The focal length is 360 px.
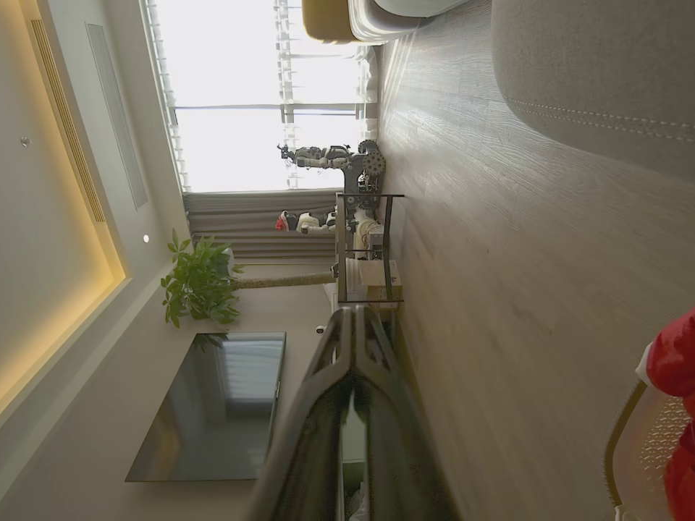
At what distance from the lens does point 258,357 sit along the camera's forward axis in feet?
9.208

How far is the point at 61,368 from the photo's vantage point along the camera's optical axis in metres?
2.707

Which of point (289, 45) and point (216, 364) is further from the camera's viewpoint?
point (289, 45)

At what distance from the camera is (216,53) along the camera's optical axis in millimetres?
3606

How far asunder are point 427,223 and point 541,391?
3.792 feet

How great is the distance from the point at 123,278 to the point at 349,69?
3.064 m

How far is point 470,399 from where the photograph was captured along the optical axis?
4.525 ft

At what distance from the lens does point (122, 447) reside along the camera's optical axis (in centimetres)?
241.3

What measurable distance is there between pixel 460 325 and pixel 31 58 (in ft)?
12.049

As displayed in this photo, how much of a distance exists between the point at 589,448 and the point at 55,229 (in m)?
3.697

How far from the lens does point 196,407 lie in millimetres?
2474

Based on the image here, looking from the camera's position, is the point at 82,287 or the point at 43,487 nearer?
the point at 43,487

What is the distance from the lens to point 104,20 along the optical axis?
3.354m

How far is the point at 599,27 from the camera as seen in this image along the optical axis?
192 mm

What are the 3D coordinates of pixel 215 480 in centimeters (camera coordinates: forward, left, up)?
(201.6, 74.2, -123.9)

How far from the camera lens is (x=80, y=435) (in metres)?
2.502

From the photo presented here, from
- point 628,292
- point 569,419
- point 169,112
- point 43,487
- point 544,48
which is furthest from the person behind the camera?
point 169,112

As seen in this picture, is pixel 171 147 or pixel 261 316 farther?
pixel 171 147

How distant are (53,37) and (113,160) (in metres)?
1.088

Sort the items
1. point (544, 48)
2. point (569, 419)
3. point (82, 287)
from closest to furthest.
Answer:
point (544, 48) < point (569, 419) < point (82, 287)

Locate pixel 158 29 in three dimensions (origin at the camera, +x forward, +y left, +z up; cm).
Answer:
(352.5, 186.9, 229.3)

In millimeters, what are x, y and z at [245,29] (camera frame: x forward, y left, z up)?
(3487, 992, 2255)

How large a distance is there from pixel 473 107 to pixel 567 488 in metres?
1.155
